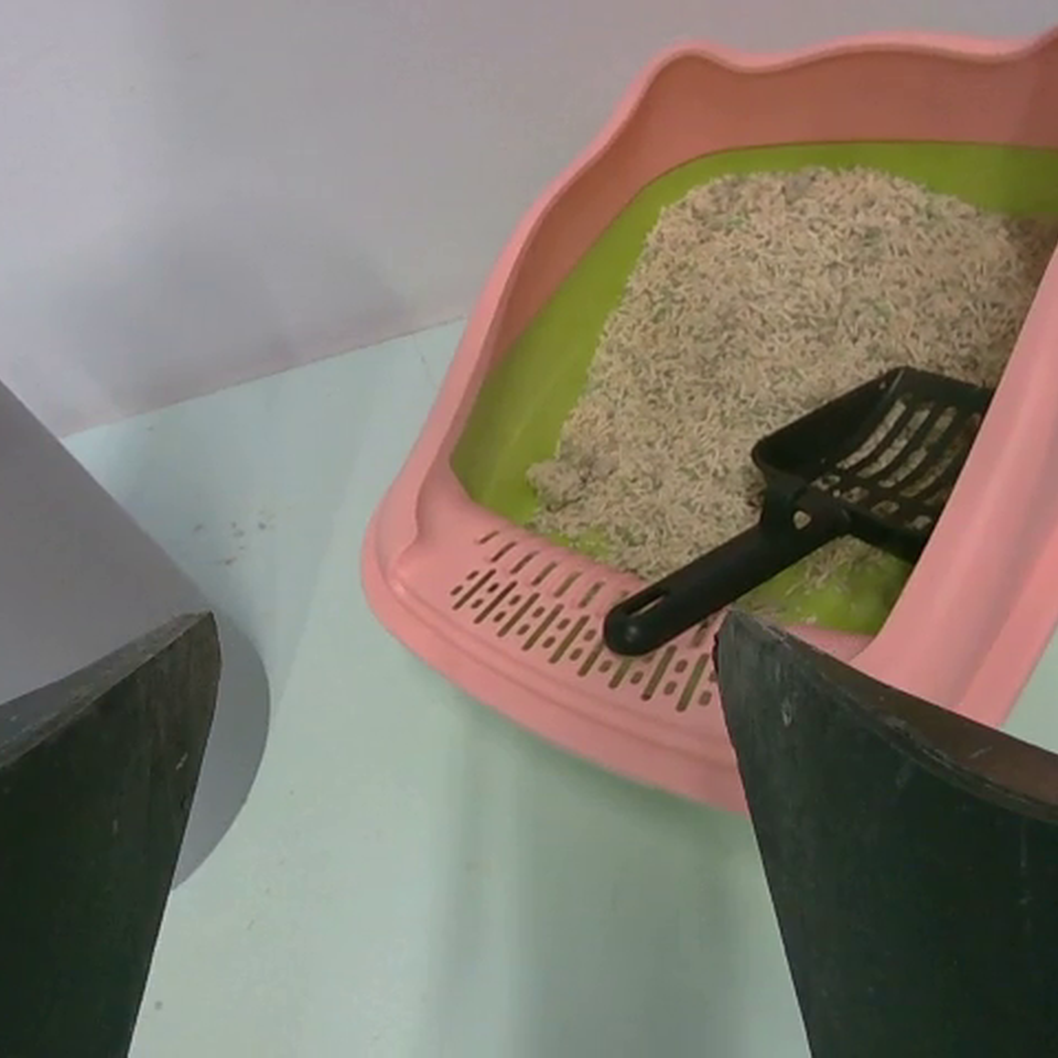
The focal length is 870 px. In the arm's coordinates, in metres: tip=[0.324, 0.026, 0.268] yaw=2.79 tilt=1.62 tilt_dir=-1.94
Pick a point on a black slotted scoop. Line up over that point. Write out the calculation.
Black slotted scoop: pixel (816, 494)
Spot straight below the gripper: (732, 993)
Error right in the picture ≈ 0.080 m
Error up in the picture ≈ 0.162 m
Picture right, in the arm's axes = (cos(yaw), sin(yaw)) = (cos(2.79), sin(2.79)) = (-0.939, 0.344)
Picture up, in the arm's axes = (-sin(yaw), cos(yaw)) = (-0.344, -0.939)
Move = error right × picture right + error up × picture up = 0.080 × (-0.939, 0.344) + 0.162 × (-0.344, -0.939) = (-0.131, -0.125) m
Target = tip + move = (0.324, 0.026) + (-0.131, -0.125) = (0.193, -0.099) m
Distance to move = √((-0.131)² + (-0.125)²) = 0.181 m
Already lined up (within 0.02 m)? 0.181 ≥ 0.02, so no
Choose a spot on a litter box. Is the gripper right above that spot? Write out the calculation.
Litter box: pixel (530, 640)
Spot straight below the gripper: (732, 993)
Error right in the picture ≈ -0.041 m
Error up in the picture ≈ 0.111 m
Picture right, in the arm's axes = (cos(yaw), sin(yaw)) = (cos(2.79), sin(2.79)) = (-0.939, 0.344)
Picture up, in the arm's axes = (-sin(yaw), cos(yaw)) = (-0.344, -0.939)
Move = error right × picture right + error up × picture up = -0.041 × (-0.939, 0.344) + 0.111 × (-0.344, -0.939) = (0.000, -0.118) m
Target = tip + move = (0.324, 0.026) + (0.000, -0.118) = (0.324, -0.092) m
Distance to move = √(0.000² + (-0.118)²) = 0.118 m
Lined up (within 0.02 m)? 0.118 ≥ 0.02, so no
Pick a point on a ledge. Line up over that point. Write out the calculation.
Ledge: pixel (519, 589)
Spot straight below the gripper: (732, 993)
Error right in the picture ≈ -0.045 m
Error up in the picture ≈ 0.138 m
Picture right, in the arm's axes = (cos(yaw), sin(yaw)) = (cos(2.79), sin(2.79)) = (-0.939, 0.344)
Picture up, in the arm's axes = (-sin(yaw), cos(yaw)) = (-0.344, -0.939)
Move = error right × picture right + error up × picture up = -0.045 × (-0.939, 0.344) + 0.138 × (-0.344, -0.939) = (-0.005, -0.145) m
Target = tip + move = (0.324, 0.026) + (-0.005, -0.145) = (0.319, -0.119) m
Distance to move = √((-0.005)² + (-0.145)²) = 0.145 m
Already lined up (within 0.02 m)? 0.145 ≥ 0.02, so no
